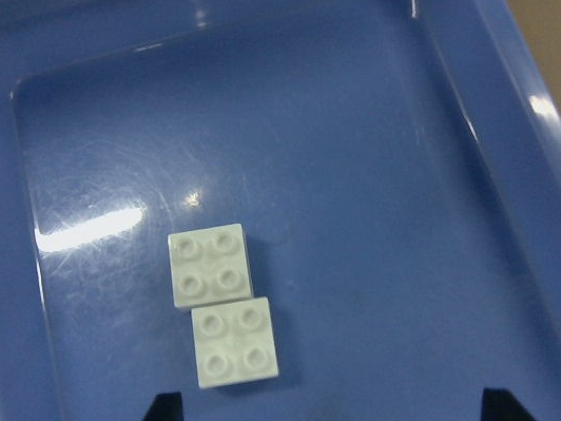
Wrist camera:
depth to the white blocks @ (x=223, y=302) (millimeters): 201
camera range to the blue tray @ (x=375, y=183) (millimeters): 232
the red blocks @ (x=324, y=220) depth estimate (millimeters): Red blocks not found
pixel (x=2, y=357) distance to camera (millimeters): 198
